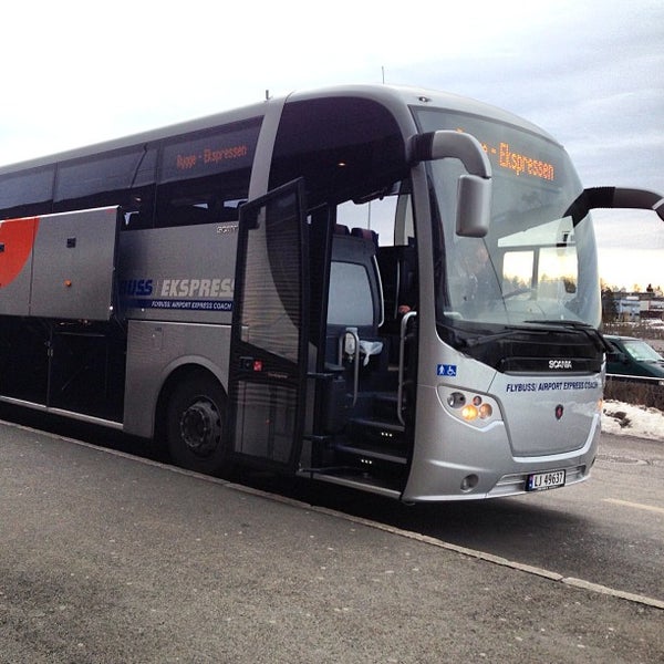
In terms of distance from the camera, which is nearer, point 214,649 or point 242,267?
point 214,649

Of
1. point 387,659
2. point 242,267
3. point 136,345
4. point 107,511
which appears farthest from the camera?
point 136,345

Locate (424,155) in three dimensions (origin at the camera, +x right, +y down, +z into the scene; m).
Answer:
(0.65, -1.25, 6.08)

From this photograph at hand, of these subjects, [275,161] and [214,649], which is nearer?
[214,649]

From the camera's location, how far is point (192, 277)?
8211 millimetres

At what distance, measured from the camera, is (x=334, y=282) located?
24.2 feet

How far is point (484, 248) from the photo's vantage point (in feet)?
20.9

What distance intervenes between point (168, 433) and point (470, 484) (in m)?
3.47

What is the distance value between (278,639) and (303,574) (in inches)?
37.9

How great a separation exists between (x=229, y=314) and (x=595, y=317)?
319 cm

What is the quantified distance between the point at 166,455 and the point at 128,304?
1705 mm

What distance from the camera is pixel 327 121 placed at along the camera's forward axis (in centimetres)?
707

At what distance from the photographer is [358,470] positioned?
6.75 metres

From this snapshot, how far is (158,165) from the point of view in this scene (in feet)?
29.3

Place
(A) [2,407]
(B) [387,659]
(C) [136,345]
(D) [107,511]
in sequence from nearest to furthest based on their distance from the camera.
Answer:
1. (B) [387,659]
2. (D) [107,511]
3. (C) [136,345]
4. (A) [2,407]

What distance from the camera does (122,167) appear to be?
9.39m

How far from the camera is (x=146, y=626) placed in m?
4.13

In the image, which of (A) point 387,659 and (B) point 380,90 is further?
(B) point 380,90

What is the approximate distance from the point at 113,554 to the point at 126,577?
42cm

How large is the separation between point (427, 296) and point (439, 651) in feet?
9.11

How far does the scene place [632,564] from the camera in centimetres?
591

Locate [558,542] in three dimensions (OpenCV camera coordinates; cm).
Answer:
(170, 158, 646)

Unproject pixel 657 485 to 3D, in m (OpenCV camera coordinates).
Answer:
(3.46, 1.63, 9.13)
